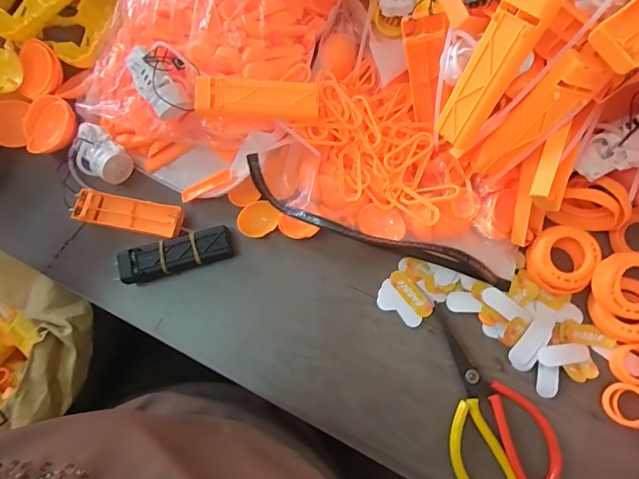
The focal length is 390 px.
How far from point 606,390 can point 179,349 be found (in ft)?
1.308

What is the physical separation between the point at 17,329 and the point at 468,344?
0.594 meters

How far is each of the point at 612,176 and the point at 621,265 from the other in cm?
7.9

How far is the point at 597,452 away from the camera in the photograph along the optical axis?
342mm

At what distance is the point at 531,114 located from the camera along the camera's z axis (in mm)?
288

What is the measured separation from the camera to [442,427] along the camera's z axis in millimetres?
353

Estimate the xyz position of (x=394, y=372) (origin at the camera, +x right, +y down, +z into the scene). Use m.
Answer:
(0.072, 0.127, 0.371)

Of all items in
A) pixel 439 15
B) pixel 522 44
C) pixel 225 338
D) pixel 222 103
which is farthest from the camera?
pixel 225 338

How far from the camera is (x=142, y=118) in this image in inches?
15.71

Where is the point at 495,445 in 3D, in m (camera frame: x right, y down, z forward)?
(0.155, 0.183, 0.344)

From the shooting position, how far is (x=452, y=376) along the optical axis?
36.0cm

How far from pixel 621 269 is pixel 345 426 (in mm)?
282

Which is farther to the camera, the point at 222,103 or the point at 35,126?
the point at 35,126

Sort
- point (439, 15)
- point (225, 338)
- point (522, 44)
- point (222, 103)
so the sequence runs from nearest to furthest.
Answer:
1. point (522, 44)
2. point (439, 15)
3. point (222, 103)
4. point (225, 338)

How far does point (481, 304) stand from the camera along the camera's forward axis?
0.370m

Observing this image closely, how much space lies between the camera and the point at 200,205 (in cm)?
42.2

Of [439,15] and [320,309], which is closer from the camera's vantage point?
[439,15]

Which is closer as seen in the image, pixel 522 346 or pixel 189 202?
pixel 522 346

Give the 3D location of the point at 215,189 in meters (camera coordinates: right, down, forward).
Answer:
(-0.106, -0.051, 0.399)

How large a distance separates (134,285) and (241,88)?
22.3cm

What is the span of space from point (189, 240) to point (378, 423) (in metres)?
0.254

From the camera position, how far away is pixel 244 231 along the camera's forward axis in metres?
0.389

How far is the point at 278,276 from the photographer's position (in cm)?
39.8
